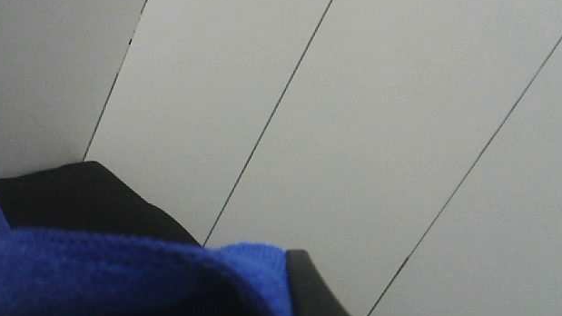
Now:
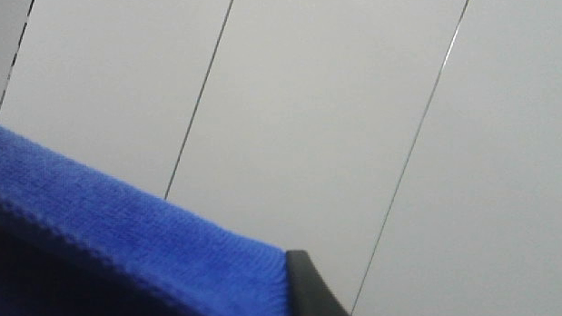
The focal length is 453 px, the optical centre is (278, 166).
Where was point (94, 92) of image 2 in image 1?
[224, 11]
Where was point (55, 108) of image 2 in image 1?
[189, 21]
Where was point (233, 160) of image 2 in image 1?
[336, 94]
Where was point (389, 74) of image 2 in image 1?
[508, 33]
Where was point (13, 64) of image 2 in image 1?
out of view
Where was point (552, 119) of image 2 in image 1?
out of view
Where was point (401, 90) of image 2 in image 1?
[517, 52]
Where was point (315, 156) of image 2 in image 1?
[414, 103]
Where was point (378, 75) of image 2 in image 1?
[496, 33]
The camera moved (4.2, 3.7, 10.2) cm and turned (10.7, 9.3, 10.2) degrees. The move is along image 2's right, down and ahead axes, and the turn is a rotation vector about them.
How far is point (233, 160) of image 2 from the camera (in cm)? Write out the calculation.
Same point in image 1: (336, 94)
Lens distortion: small
Corrected for the turn = (336, 94) rotated by (-10.7, -9.3, -10.2) degrees = (256, 177)
Parallax in x = 256 - 233 = 23 px
Pixels from centre = 256 - 278 = -22 px
Depth = (focal length * move right - pixels from centre * move ahead) / parallax = (453 * 4.2 - (-22) * 10.2) / 23 = (1902.6 - (-224.4)) / 23 = 2127 / 23 = 92.5 cm
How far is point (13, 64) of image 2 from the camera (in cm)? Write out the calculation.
Same point in image 1: out of view, so can't triangulate
Estimated depth: about 95.1 cm
